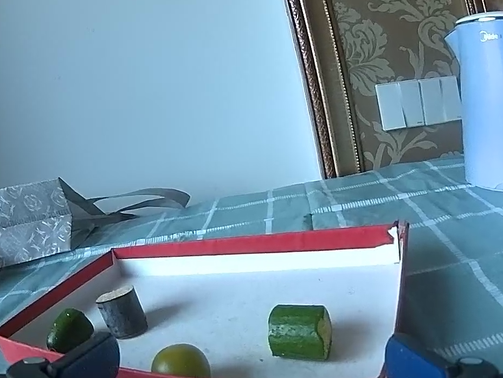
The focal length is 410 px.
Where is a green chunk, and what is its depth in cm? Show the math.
Pixel: (300, 332)
Edge pixels: (268, 331), (331, 333)
Size in the image = √((331 − 268)² + (333 − 331)²) = 63 px
Physical size ≈ 3.7 cm
Depth = focal length × physical size ÷ size in the image = 410 × 3.7 ÷ 63 = 24.1 cm
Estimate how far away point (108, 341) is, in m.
0.117
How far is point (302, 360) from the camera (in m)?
0.243
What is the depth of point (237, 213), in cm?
60.3
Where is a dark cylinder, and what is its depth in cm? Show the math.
Pixel: (120, 307)
Edge pixels: (113, 290), (131, 337)
Size in the image = √((131 − 113)² + (337 − 290)²) = 50 px
Physical size ≈ 4.1 cm
Depth = focal length × physical size ÷ size in the image = 410 × 4.1 ÷ 50 = 33.6 cm
